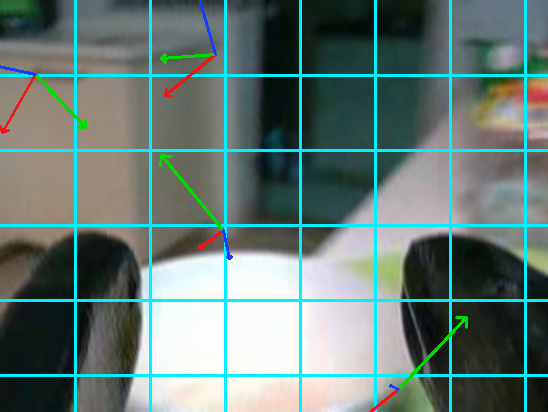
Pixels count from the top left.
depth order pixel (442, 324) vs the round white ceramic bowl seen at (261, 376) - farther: The round white ceramic bowl seen at (261, 376)
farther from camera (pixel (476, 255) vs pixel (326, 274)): Pixel (326, 274)
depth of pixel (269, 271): 15.9 in
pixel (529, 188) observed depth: 21.5 in
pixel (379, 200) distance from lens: 28.1 in
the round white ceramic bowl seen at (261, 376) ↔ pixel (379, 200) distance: 13.8 in
